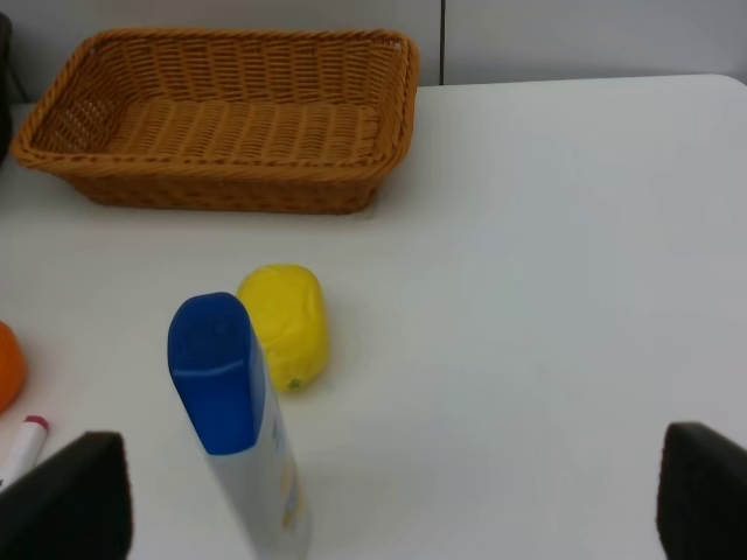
In the photo, the blue-capped bottle at pixel (216,358) is found to the left of the gripper.
In the photo, the lemon at pixel (281,296) is found to the left of the gripper.
